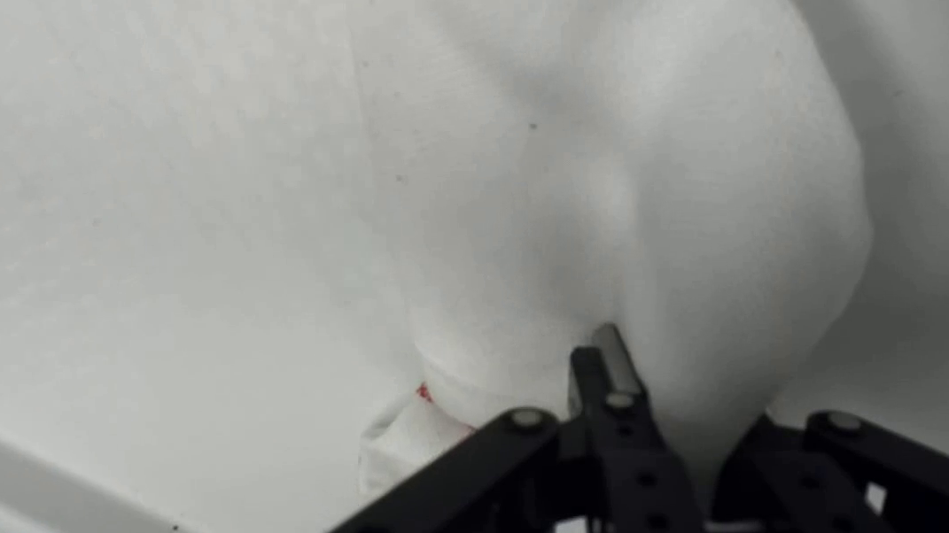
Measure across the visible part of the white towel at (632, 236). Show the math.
Real span ≈ 12.5 cm
Edges: (393, 236), (869, 236)
Apparent span = 869 - 393 = 476 px
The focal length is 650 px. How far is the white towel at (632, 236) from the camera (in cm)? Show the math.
Distance = focal length · real span / apparent span = 650 · 12.5 / 476 = 17.1 cm
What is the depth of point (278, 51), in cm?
19.1
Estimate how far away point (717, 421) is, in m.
0.126
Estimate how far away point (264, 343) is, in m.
0.234
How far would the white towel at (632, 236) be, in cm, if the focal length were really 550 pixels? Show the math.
Distance = focal length · real span / apparent span = 550 · 12.5 / 476 = 14.4 cm
